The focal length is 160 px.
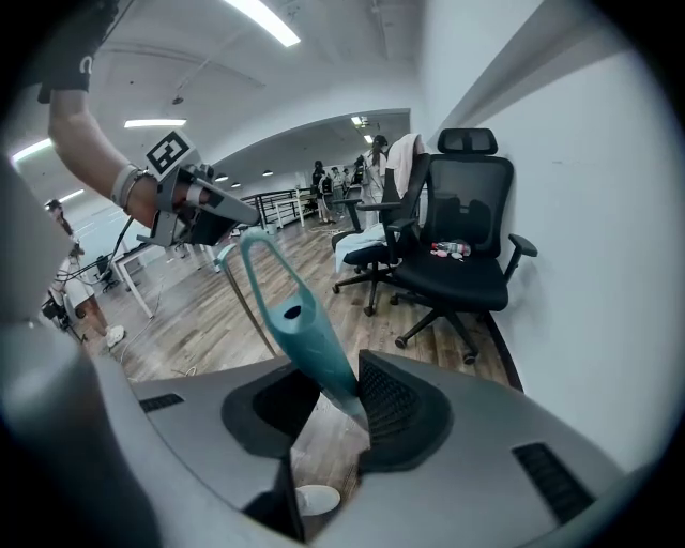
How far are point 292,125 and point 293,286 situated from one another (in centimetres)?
309.8

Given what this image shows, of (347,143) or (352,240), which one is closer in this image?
(352,240)

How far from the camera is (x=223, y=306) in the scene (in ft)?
4.36

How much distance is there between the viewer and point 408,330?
950 mm

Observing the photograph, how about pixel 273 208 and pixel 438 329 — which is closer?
pixel 438 329

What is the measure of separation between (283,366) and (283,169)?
19.679 feet

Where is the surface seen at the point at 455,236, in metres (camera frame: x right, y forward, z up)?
(0.682, 0.831, 0.217)

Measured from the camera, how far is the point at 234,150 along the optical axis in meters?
2.85

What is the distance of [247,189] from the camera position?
16.312 feet

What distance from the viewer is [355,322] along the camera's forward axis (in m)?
1.06

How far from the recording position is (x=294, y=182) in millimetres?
4907

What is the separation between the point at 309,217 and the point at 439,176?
4.70 metres

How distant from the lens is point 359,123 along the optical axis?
3644mm

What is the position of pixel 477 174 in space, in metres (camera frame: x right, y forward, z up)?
(0.769, 0.661, 0.547)

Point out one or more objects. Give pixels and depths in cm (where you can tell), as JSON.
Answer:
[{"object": "teal handle", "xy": [301, 326]}, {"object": "thin teal-topped rod", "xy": [244, 301], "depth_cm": 48.4}]

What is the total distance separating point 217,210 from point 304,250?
225.9 centimetres

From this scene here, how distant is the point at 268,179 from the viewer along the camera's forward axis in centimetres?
481.1

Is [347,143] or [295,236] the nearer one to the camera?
[295,236]
